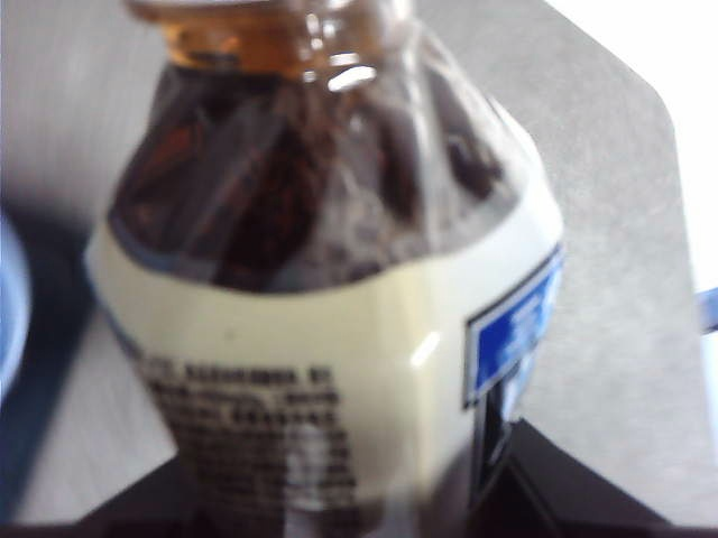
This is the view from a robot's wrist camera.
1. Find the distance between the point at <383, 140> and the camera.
8.5 in
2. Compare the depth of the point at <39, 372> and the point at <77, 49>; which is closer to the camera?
The point at <39, 372>
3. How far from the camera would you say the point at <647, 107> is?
25.4 in
